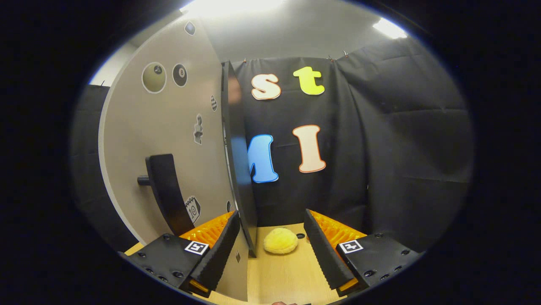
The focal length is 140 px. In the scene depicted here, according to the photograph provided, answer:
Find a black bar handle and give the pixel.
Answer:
(167,190)

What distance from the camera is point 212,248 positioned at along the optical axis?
70 millimetres

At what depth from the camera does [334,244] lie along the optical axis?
7.5 cm

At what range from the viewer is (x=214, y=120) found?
0.342 m

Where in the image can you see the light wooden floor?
(283, 275)

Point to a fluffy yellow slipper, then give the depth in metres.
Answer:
(280, 240), 0.549 metres

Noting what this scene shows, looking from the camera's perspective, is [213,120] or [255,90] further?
[255,90]

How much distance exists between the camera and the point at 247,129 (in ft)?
2.587

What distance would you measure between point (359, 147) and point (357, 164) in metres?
0.122

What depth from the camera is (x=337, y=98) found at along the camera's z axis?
0.754 metres

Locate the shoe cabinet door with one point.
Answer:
[169,140]

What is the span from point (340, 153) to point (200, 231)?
32.04 inches

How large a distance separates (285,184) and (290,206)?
162 millimetres

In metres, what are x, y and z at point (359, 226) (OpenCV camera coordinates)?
(0.619, 0.574, 0.750)

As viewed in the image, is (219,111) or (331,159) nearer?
(219,111)

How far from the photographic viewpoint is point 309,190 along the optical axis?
0.796 meters

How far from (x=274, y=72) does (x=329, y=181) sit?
2.927ft

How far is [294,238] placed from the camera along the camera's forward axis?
576 millimetres

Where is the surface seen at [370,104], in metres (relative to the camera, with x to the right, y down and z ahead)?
(0.589, -0.374, 0.632)

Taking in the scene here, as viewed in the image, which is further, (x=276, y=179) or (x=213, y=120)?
(x=276, y=179)

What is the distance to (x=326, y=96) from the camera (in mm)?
766
